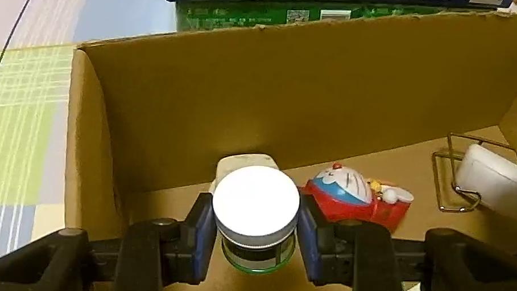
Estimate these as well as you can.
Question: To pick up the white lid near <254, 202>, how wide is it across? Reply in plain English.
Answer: That'd be about 2.9 centimetres.

